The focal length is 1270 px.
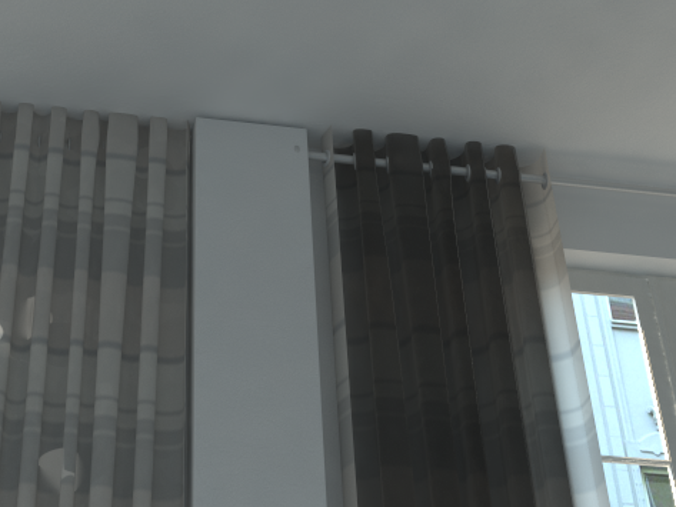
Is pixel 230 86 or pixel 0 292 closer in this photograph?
pixel 0 292

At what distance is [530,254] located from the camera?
4185 mm

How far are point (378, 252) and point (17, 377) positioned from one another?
1.19 metres

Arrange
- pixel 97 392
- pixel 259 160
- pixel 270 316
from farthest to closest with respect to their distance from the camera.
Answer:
1. pixel 259 160
2. pixel 270 316
3. pixel 97 392

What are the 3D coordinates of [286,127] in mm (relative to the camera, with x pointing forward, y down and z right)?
(4214, -418, -172)

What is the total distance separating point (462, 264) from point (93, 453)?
142cm

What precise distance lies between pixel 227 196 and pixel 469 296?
85 centimetres

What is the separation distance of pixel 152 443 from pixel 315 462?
0.46 m

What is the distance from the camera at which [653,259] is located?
449cm

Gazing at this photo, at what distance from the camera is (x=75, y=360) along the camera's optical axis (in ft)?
11.8

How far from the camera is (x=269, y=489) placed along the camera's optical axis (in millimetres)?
3533

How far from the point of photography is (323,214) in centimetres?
422

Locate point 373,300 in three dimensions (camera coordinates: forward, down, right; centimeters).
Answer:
(393, 14, 11)

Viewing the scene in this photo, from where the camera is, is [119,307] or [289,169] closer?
[119,307]

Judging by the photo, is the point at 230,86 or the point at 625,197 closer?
the point at 230,86

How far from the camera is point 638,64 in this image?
161 inches

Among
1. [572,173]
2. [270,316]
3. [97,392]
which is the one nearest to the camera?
[97,392]

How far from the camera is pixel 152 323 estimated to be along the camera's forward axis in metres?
3.73

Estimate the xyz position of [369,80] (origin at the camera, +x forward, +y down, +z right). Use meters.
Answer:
(4.06, -0.55, 0.10)

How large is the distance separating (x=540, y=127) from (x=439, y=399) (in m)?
1.07

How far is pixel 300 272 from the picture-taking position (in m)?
3.93

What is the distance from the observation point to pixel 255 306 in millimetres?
3826

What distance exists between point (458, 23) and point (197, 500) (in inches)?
63.3
